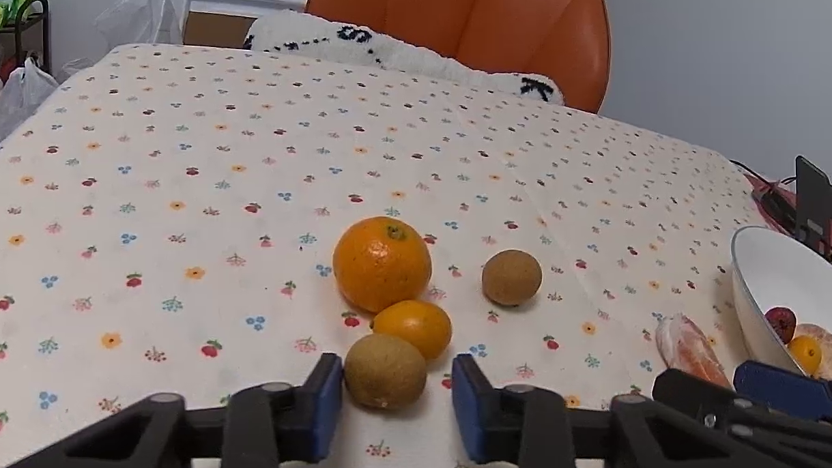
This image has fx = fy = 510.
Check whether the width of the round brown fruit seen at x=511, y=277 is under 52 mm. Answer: Yes
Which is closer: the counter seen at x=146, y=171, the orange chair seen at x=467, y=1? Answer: counter
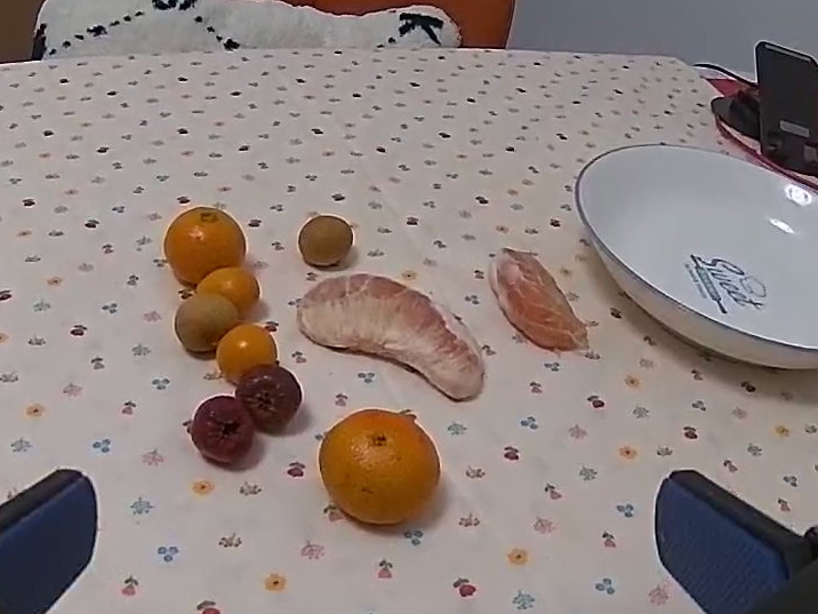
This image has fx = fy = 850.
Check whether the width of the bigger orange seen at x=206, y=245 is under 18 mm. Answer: No
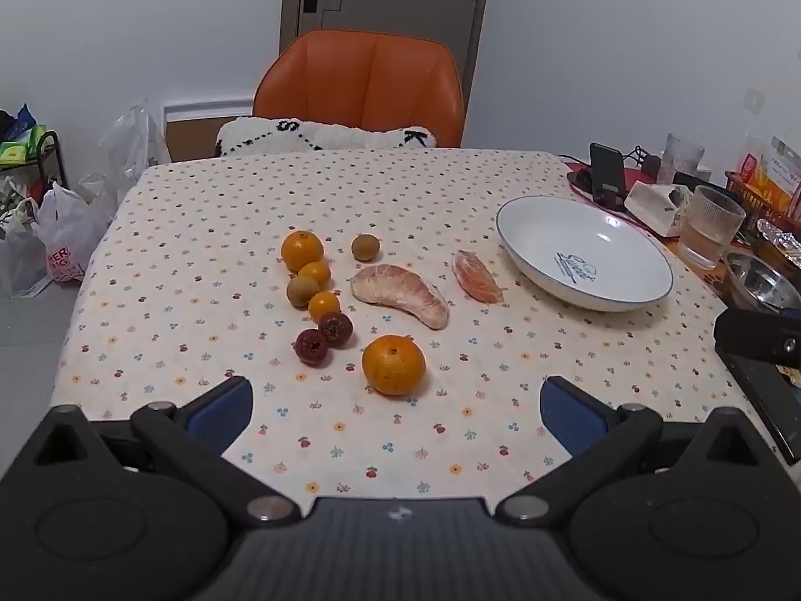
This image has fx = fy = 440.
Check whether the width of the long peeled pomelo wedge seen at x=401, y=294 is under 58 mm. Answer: Yes
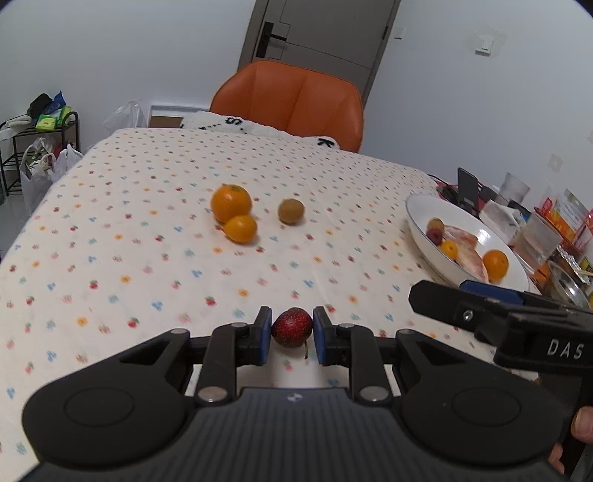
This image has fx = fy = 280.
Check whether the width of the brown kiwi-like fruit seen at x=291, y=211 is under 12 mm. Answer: No
